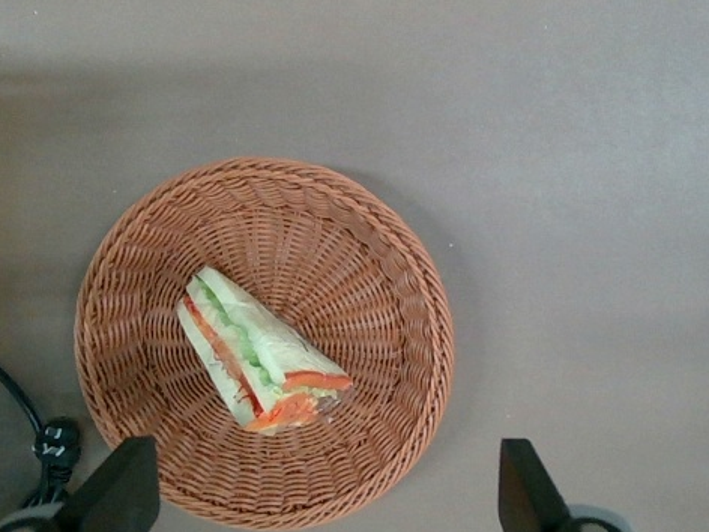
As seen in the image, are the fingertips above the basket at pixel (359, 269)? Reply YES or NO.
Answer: NO
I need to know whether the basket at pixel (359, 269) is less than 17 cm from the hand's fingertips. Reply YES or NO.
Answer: NO
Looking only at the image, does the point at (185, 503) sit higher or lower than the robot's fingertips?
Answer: lower
